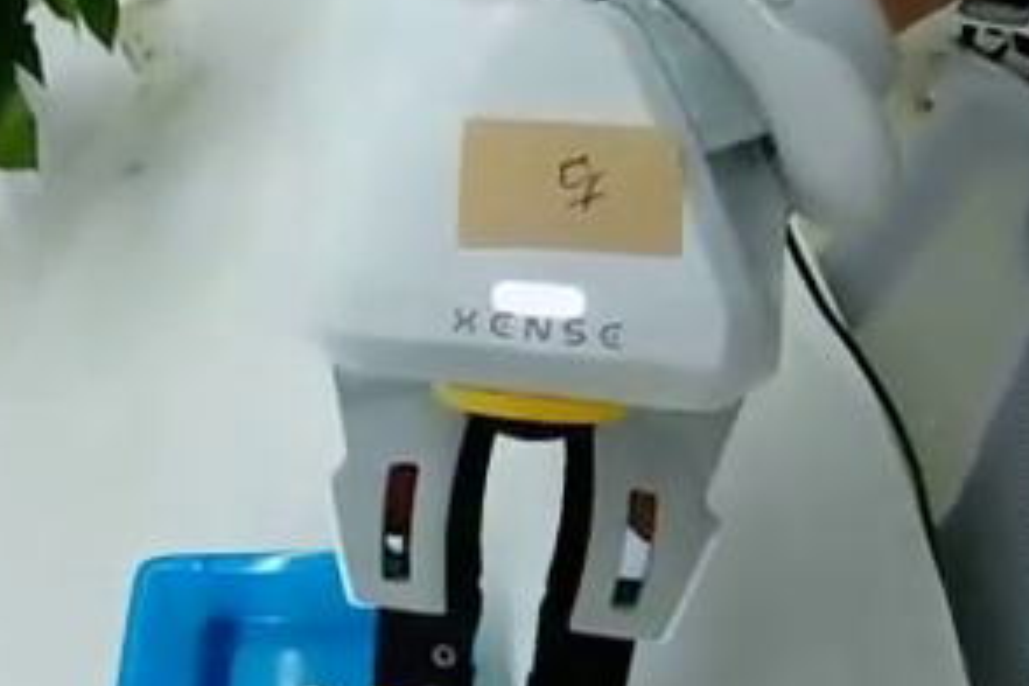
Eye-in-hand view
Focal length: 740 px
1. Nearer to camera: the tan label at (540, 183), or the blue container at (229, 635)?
the tan label
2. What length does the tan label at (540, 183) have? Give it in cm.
approximately 2.6cm
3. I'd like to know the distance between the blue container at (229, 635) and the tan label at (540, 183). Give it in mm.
approximately 278mm
